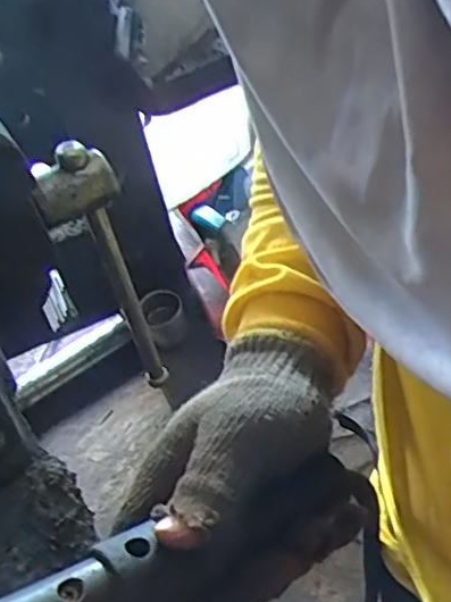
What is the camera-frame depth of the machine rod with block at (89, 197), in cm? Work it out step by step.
Opposite edges: (89, 148), (150, 385)
Actual size parallel to the image plane ≈ 18.6 cm
Size in pixels = √((150 - 89)² + (385 - 148)²) = 245 px
Focal length ≈ 670 px
Depth = focal length × actual size / size in pixels = 670 × 18.6 / 245 = 50.9 cm
